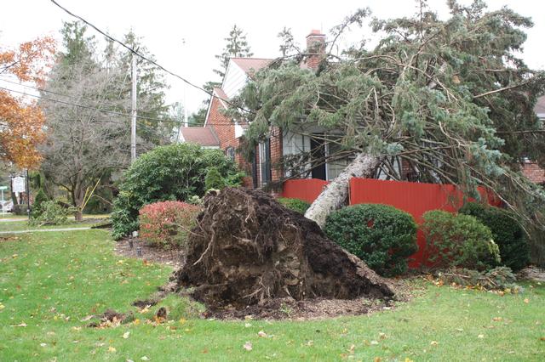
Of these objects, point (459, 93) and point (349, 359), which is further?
point (459, 93)

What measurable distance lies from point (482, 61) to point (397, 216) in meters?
5.51

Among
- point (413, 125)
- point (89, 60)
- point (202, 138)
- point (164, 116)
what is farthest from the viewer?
point (164, 116)

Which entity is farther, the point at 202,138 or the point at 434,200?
the point at 202,138

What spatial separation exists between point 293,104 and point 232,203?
3716 mm

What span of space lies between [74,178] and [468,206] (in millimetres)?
19707

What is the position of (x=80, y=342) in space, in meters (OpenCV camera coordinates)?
(-2.14, 1.80, 5.62)

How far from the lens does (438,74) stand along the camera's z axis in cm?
1108

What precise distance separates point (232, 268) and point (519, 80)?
358 inches

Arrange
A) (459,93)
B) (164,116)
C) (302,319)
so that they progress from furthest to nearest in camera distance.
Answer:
(164,116), (459,93), (302,319)

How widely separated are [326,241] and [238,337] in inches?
124

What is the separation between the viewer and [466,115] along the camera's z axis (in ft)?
31.8

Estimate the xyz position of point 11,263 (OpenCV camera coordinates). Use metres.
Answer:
(-5.74, 1.82, 11.09)

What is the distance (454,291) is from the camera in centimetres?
878

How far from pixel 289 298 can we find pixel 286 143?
321 inches

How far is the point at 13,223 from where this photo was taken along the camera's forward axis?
25453 millimetres

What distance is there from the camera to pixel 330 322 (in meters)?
6.47

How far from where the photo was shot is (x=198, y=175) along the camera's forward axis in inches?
636

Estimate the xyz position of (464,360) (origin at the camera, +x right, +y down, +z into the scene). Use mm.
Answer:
(1825, 1711, 4793)

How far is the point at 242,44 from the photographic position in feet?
187

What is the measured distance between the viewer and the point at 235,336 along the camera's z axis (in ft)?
18.8

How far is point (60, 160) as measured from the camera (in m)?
24.5

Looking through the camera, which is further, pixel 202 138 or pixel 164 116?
pixel 164 116
